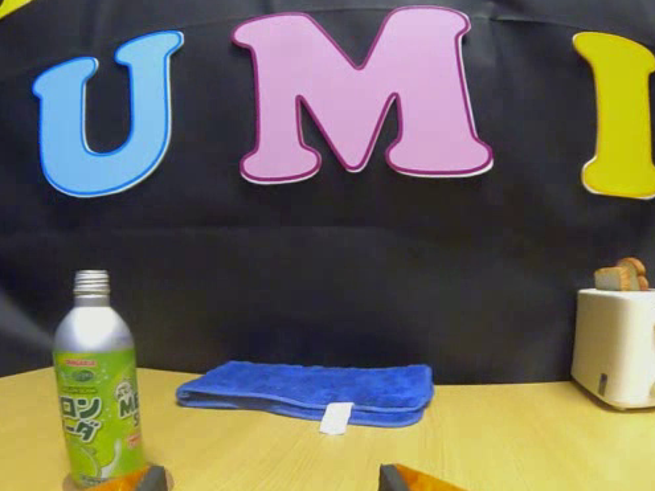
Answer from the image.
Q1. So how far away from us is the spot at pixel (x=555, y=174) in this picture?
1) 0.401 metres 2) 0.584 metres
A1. 2)

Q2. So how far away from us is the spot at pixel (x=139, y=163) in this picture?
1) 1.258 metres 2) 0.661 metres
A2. 2)

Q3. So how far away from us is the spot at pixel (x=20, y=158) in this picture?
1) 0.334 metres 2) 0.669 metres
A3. 2)

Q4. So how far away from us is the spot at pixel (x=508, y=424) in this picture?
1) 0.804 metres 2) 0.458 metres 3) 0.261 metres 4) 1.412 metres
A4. 2)

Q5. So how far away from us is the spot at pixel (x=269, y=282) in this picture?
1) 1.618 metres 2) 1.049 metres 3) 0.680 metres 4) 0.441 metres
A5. 3)

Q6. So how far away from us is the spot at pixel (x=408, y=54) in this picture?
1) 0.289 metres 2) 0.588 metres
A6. 2)

